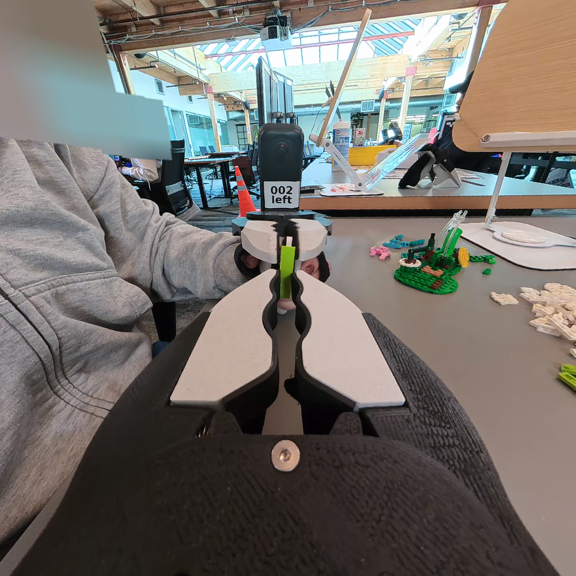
sensor-to-surface at [93, 369] distance: 25 cm
Distance (the surface at [115, 25], the surface at [255, 317]): 711 cm
the surface at [115, 25] camera range: 437 cm
the surface at [249, 365] distance from viewpoint: 7 cm
closest between the surface at [255, 317] and the surface at [28, 307]: the surface at [255, 317]
larger camera distance the surface at [136, 20] or the surface at [343, 407]: the surface at [136, 20]
